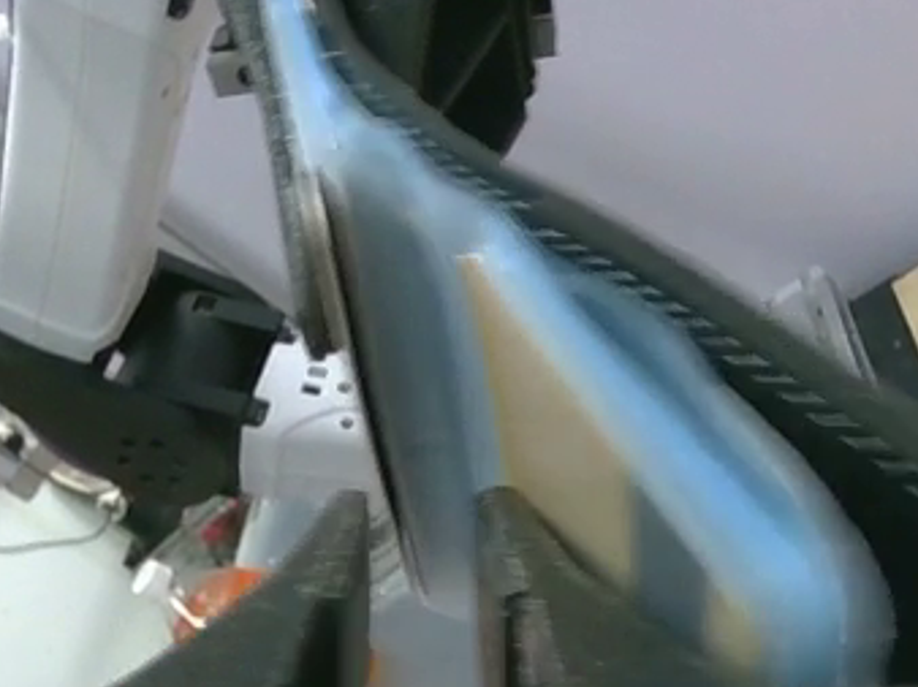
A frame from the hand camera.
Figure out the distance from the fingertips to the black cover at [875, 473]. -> Around 6.4 cm.
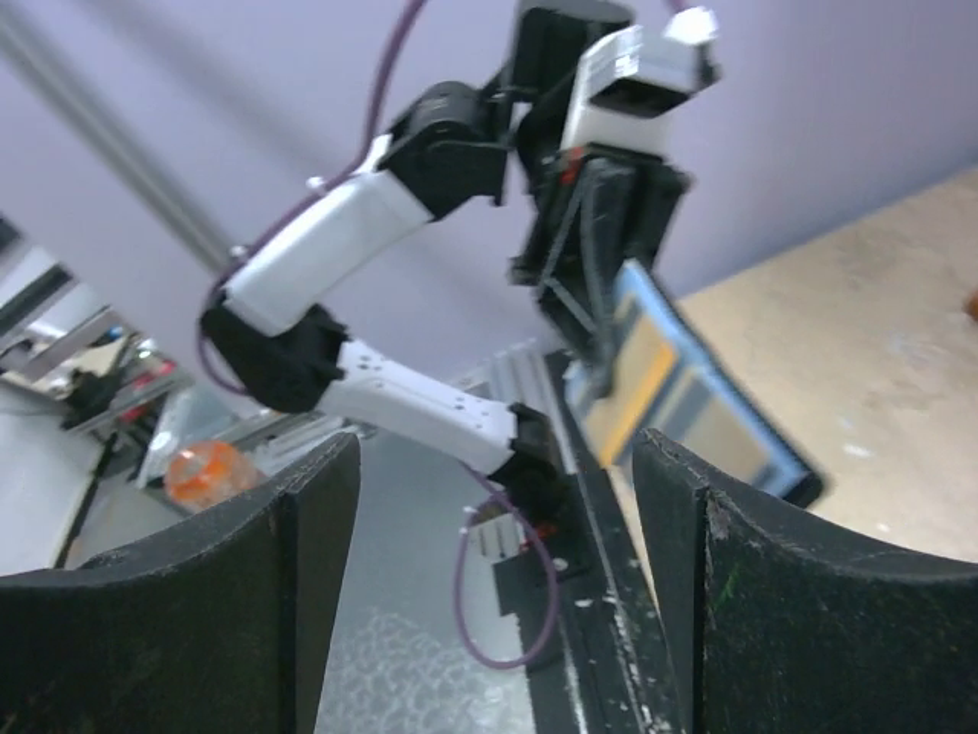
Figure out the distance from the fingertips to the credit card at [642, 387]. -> Around 16.5 cm.
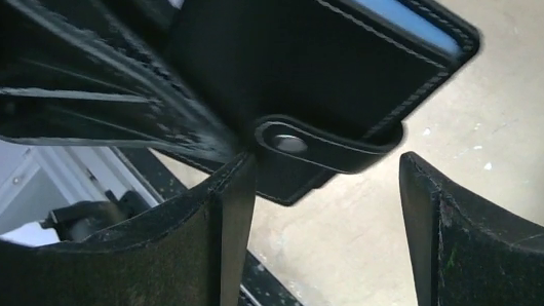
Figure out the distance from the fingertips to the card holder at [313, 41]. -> Around 5.9 cm.
